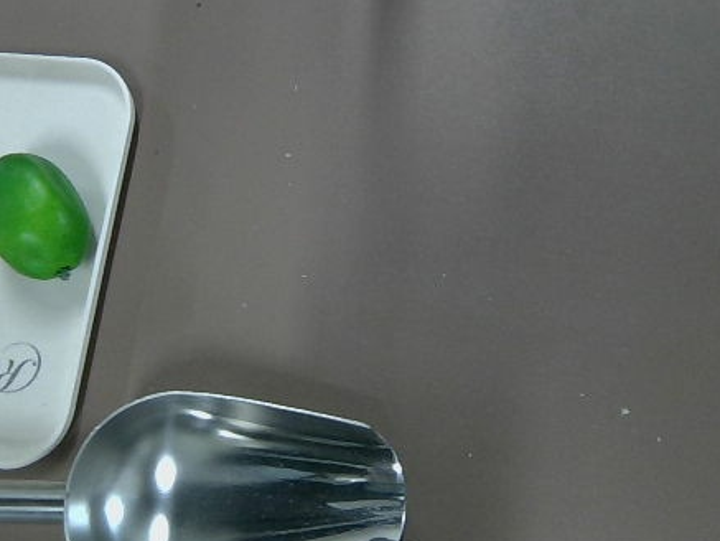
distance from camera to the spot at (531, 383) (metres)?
0.355 metres.
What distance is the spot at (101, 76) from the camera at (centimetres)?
41.8 centimetres.
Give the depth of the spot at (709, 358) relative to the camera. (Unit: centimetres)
34.2 centimetres.
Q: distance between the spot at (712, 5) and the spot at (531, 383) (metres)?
0.200 metres.
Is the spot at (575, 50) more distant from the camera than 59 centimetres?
No.
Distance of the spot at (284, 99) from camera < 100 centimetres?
Yes.
